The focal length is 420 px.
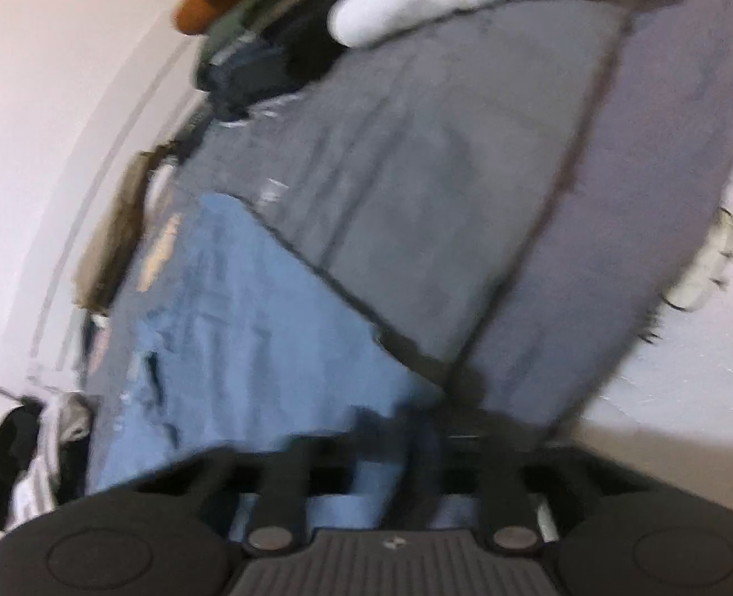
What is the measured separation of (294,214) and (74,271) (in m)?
1.80

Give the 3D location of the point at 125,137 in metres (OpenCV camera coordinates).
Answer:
(-1.061, -0.705, 1.513)

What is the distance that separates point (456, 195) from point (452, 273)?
0.04 meters

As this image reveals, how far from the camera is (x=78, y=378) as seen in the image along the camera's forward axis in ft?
5.36

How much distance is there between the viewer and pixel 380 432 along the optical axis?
137 mm

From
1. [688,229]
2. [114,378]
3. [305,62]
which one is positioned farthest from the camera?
[114,378]

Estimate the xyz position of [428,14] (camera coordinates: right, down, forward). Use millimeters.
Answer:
(46, -230, 280)

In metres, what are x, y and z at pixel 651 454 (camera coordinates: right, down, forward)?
(0.091, 0.050, 0.104)

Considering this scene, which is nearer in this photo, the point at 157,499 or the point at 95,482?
the point at 157,499

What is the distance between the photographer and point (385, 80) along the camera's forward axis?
0.31 m

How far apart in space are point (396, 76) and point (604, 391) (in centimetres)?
27.2

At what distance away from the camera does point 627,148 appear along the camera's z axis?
0.465 feet

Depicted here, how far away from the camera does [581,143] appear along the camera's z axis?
0.514 feet

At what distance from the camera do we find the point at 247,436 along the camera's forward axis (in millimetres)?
223

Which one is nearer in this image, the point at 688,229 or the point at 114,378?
the point at 688,229

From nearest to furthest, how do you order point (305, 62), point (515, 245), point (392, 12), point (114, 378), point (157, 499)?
1. point (157, 499)
2. point (515, 245)
3. point (392, 12)
4. point (305, 62)
5. point (114, 378)

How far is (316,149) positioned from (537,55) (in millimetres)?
210

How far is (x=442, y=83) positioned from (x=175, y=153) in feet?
5.06

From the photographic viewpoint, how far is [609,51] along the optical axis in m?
0.16

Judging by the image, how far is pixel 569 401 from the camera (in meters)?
0.13

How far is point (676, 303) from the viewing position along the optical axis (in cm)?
11.6

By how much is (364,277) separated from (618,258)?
0.12 metres

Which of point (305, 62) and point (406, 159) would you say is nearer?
point (406, 159)
